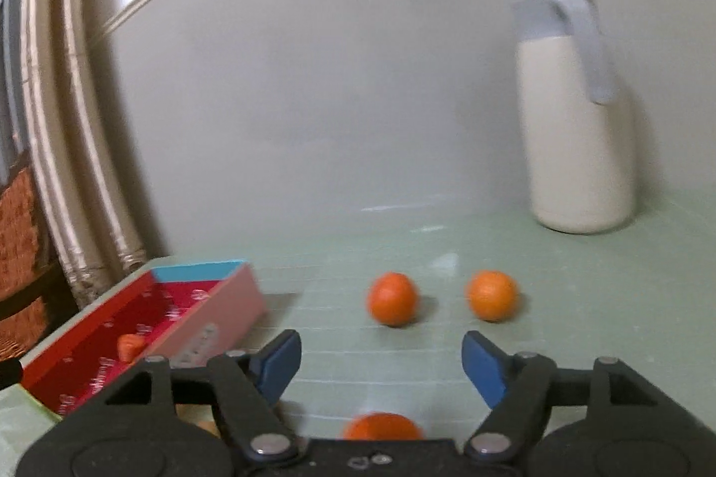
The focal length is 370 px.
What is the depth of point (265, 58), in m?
0.495
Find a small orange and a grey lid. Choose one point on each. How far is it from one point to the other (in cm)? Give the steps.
Small orange: pixel (492, 294), depth ≈ 25.2 cm
Grey lid: pixel (554, 11), depth ≈ 27.3 cm
Offset across the image ≈ 27.1 cm
Depth offset = 27.3 - 25.2 = 2.1 cm
Distance = √(offset across the image² + depth offset²) = √(27.1² + 2.1²) = 27.2 cm
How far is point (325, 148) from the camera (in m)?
0.530
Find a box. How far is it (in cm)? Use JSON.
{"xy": [192, 312], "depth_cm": 26.3}
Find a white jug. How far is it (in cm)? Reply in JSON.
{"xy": [573, 104], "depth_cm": 29.9}
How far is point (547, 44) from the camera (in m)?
0.294
